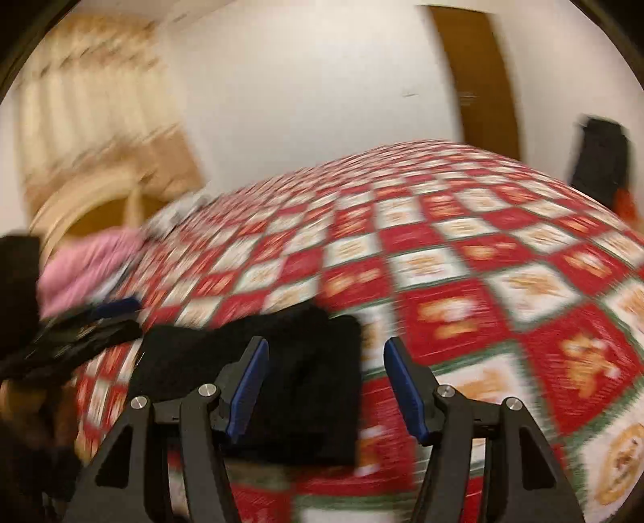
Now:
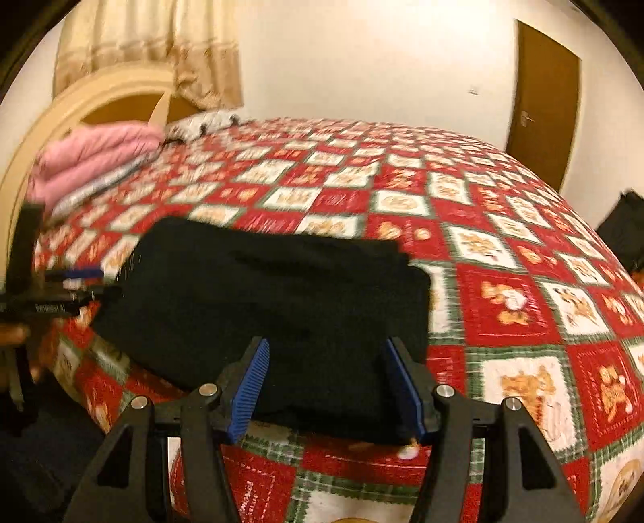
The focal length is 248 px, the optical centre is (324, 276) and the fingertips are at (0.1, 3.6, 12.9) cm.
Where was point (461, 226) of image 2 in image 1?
[407, 251]
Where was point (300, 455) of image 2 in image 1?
[287, 482]
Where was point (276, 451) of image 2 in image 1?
[266, 481]
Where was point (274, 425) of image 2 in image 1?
[260, 461]
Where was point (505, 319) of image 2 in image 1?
[447, 333]
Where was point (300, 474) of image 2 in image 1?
[290, 498]
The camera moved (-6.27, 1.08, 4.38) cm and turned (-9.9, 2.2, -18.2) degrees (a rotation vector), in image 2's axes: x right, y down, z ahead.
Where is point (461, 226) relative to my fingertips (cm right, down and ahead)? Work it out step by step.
Match in image 1: (407, 251)
Lens distortion: too large to triangulate
Estimated depth ≈ 28.5 cm
Right of the camera ≈ 17.9 cm
Down from the camera ≈ -6.6 cm
From the fingertips = (right, down, depth) - fingertips = (17.9, -6.6, 28.5) - (0.1, 3.6, 12.9) = (17.8, -10.2, 15.6) cm
If I closed now, would that point be between the fingertips? no
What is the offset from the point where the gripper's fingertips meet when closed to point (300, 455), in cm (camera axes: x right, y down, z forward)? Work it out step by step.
Match in image 1: (287, 482)
Lens distortion: too large to triangulate
Estimated depth ≈ 12.0 cm
Right of the camera ≈ -1.4 cm
Down from the camera ≈ 10.7 cm
From the fingertips = (right, down, depth) - fingertips = (-1.4, 10.7, 12.0) - (0.1, 3.6, 12.9) = (-1.5, 7.1, -0.9) cm
If I closed now, would that point be between the fingertips? no
